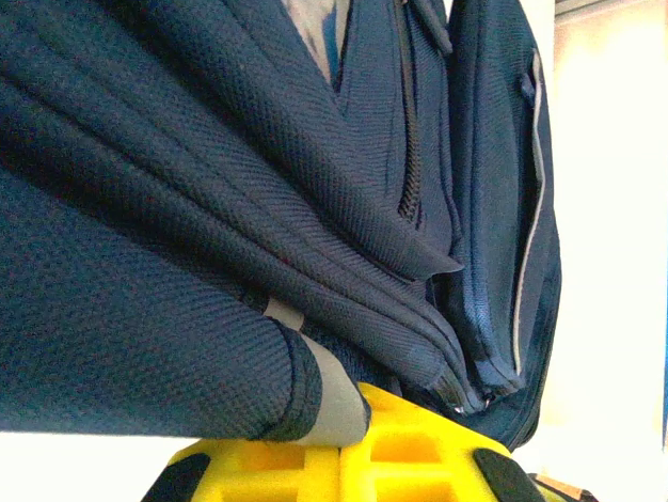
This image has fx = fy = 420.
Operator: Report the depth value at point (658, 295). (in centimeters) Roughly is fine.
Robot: 56 centimeters
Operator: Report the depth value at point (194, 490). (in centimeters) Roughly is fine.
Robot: 6 centimeters
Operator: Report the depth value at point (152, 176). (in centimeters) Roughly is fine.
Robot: 7 centimeters
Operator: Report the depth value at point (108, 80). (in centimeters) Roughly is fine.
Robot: 6 centimeters
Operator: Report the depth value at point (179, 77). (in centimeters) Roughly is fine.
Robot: 7 centimeters
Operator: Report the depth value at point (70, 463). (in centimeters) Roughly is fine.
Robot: 14 centimeters
